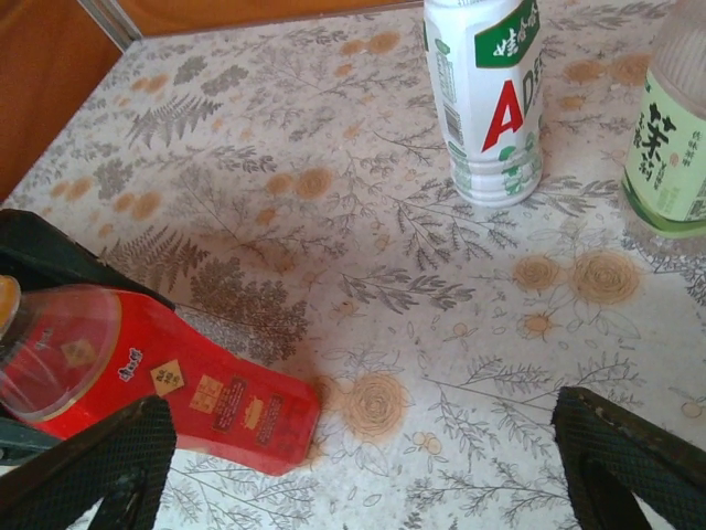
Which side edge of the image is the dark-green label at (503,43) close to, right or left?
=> right
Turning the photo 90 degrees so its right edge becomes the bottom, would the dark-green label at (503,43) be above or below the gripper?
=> below
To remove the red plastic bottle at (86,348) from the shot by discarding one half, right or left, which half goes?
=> left
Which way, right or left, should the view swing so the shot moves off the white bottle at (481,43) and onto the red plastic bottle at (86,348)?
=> left
